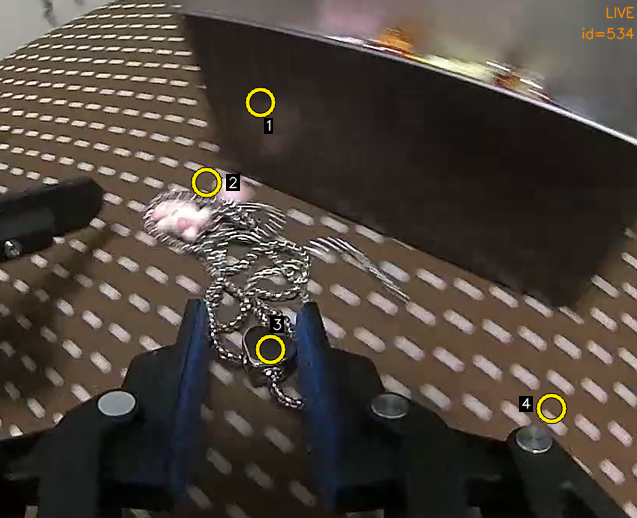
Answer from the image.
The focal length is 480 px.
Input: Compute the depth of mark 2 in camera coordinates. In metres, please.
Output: 0.169 meters.
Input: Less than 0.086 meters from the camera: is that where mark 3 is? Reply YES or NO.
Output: NO.
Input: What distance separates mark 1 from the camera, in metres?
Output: 0.133 meters.
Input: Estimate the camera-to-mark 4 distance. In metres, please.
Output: 0.119 meters.
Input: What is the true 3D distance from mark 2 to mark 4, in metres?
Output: 0.138 meters.
